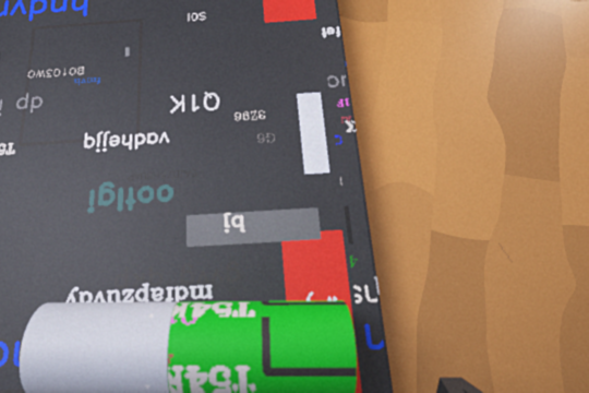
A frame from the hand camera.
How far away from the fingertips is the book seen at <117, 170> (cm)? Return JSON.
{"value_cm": 6.5}
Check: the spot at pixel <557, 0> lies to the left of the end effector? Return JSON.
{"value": false}
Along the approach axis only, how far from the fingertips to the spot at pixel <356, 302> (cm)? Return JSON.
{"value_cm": 2.3}
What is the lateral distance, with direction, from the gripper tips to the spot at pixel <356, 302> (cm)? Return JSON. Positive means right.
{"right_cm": 3.6}
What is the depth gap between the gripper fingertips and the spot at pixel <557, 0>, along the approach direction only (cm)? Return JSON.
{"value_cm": 9.5}
